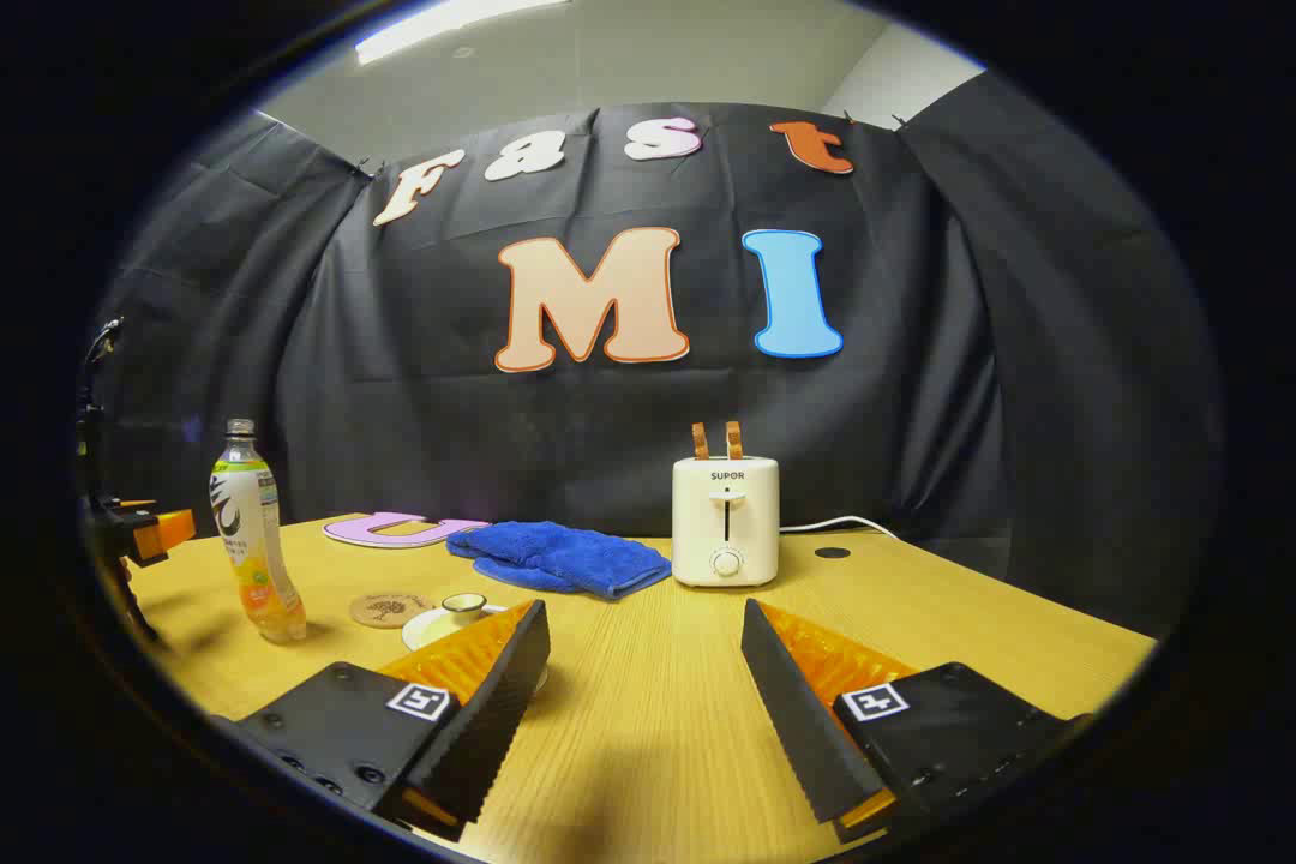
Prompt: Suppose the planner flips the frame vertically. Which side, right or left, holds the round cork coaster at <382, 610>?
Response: left

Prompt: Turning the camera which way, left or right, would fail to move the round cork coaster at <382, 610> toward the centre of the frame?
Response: right

